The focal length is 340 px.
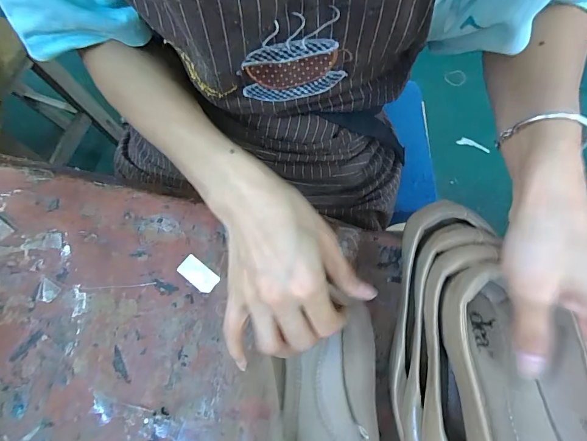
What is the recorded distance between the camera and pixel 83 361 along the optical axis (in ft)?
1.012

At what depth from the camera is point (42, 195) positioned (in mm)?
352

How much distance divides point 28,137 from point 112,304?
0.935m

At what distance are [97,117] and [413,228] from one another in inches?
36.08

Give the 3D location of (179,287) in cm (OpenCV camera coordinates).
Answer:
(-11.0, 6.5, 32.6)

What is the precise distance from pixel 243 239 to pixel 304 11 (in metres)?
0.153

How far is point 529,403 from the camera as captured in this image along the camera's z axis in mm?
216

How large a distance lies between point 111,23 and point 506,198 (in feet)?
3.687

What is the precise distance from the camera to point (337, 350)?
292mm

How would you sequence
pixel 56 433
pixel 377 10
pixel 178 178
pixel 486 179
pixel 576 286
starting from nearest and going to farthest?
1. pixel 576 286
2. pixel 377 10
3. pixel 56 433
4. pixel 178 178
5. pixel 486 179

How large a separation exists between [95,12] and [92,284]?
0.233 metres

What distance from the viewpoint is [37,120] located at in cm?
100.4

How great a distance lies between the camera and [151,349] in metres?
0.311

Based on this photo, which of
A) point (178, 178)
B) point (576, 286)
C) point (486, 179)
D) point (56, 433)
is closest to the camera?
point (576, 286)

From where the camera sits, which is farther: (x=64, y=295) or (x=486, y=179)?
(x=486, y=179)

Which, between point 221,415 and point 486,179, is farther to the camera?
point 486,179

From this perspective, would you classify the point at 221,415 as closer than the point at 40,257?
Yes

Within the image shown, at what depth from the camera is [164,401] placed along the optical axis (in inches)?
11.78

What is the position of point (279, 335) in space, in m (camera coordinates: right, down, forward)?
(-0.010, 0.084, 0.248)

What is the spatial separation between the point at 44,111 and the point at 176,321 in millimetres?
1044

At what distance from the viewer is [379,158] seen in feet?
1.380

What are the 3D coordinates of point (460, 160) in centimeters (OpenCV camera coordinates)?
(55.7, -20.1, 113.6)

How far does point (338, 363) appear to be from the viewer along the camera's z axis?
0.290 meters
